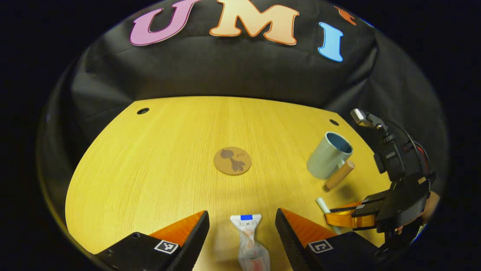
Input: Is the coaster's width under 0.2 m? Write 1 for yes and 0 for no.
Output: 1
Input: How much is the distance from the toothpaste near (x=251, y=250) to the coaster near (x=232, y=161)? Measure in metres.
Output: About 0.198 m.
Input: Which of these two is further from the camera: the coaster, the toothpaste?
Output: The coaster.
